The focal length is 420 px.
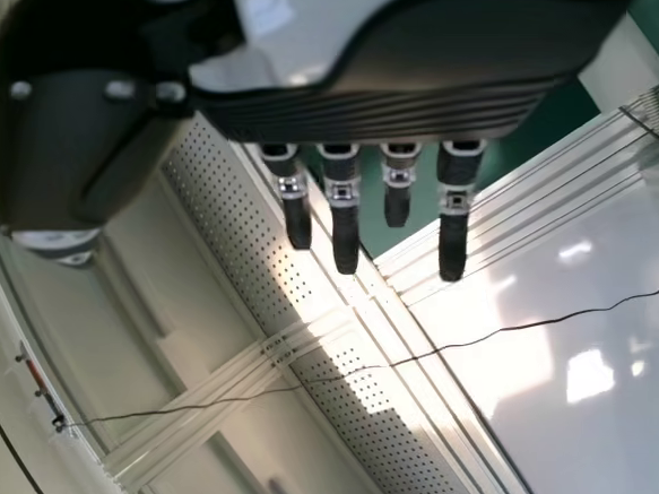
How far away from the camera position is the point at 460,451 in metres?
0.820

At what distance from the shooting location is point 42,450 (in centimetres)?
254.5

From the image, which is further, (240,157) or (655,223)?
(240,157)

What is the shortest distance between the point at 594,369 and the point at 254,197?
0.745 m

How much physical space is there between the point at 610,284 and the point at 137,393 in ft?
2.807

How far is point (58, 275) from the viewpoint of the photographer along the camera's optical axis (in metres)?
0.744

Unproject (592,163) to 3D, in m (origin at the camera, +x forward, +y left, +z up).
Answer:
(0.551, -0.387, 0.126)

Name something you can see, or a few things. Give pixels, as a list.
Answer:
- thin cable [513, 328]

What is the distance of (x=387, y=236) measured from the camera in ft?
2.548

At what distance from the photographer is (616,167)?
21.02 inches

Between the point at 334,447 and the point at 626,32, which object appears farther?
the point at 334,447

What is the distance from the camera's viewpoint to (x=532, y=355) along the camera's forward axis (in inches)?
27.36

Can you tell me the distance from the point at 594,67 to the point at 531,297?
38.3cm

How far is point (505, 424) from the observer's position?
2.502 feet

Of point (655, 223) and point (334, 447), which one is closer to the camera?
point (655, 223)

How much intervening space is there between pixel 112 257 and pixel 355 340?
0.546 metres

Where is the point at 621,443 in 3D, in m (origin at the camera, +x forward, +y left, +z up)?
(0.639, -0.548, -0.375)

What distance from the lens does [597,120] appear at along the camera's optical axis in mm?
527
